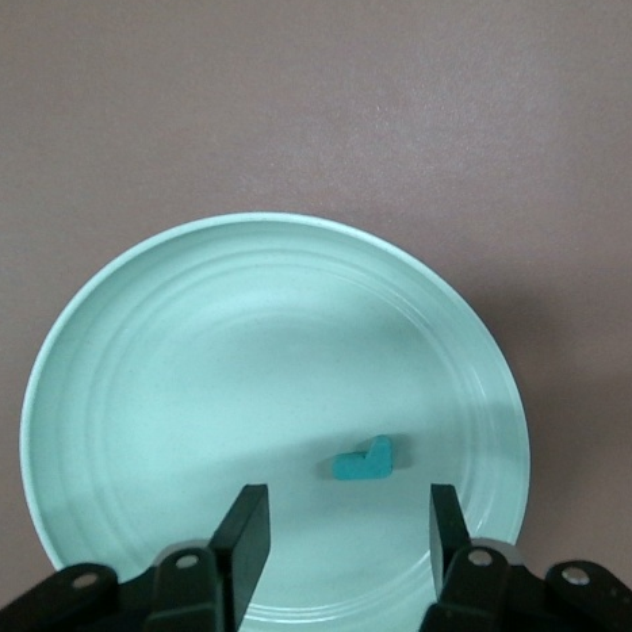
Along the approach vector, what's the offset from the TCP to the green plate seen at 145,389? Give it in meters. 0.059m from the fingertips.
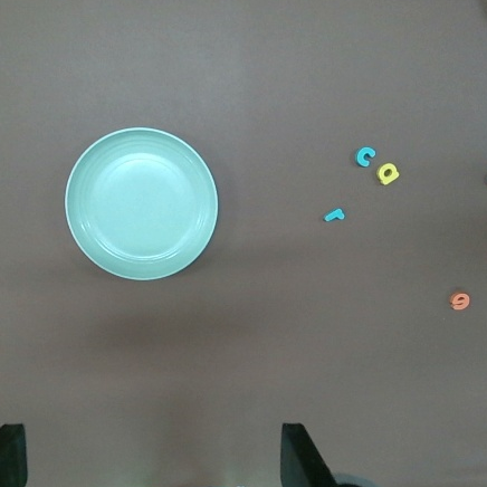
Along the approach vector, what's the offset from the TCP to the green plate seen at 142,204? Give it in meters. 0.431m from the fingertips.
